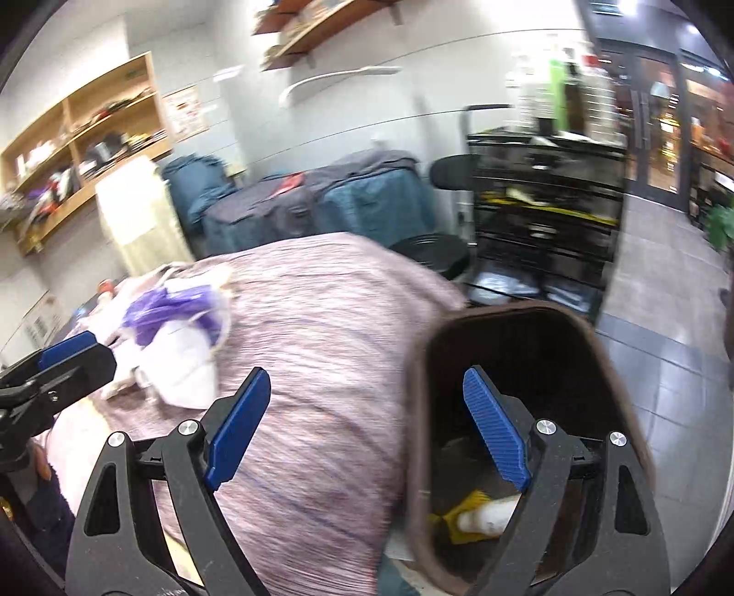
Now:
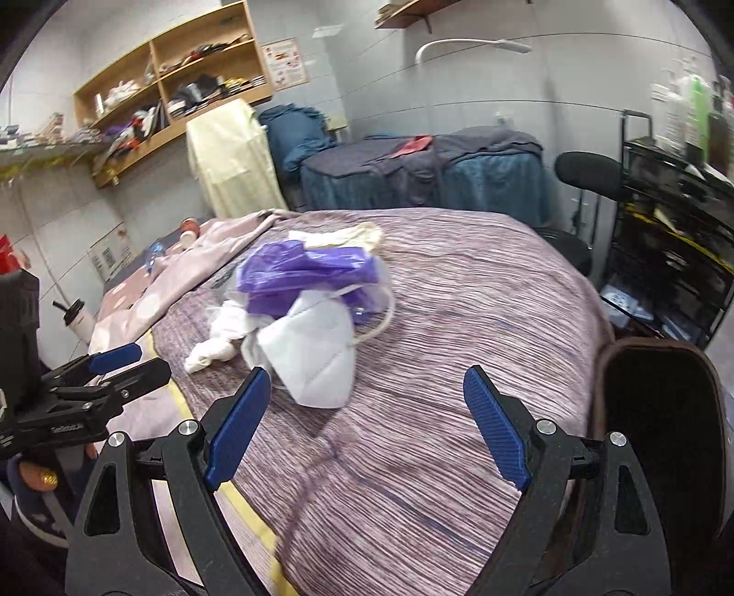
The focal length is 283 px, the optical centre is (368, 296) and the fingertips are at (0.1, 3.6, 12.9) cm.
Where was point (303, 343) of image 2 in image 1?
[169, 362]
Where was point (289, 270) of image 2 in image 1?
[155, 308]
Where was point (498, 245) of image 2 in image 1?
[320, 259]
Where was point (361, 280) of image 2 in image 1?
[204, 308]
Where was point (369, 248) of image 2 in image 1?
[220, 283]
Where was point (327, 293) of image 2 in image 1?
[184, 321]
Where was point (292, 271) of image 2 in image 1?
[156, 308]
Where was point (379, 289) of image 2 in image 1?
[217, 313]
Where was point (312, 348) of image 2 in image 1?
[176, 365]
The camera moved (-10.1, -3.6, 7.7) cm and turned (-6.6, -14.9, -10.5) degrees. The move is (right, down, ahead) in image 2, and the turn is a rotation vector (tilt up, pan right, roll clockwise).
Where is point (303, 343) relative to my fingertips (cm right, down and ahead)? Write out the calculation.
In image 1: (169, 362)
Lens distortion: too large to triangulate
Depth by eye ~ 22.3 cm
Right of the camera ~ -5.3 cm
Down from the camera ~ 3.8 cm
Offset = (right, down, depth) - fingertips = (-5.3, 3.8, 22.3) - (0.1, 3.6, 12.9) = (-5.4, 0.2, 9.4) cm
Would the fingertips close on that exact spot? no
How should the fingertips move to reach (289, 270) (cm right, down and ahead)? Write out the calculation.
In image 1: (155, 308)
Lens distortion: too large to triangulate
Depth by eye ~ 22.8 cm
Right of the camera ~ -6.6 cm
Down from the camera ~ -2.1 cm
Offset = (right, down, depth) - fingertips = (-6.6, -2.1, 22.8) - (0.1, 3.6, 12.9) = (-6.7, -5.7, 9.9) cm
Would the fingertips close on that exact spot? no
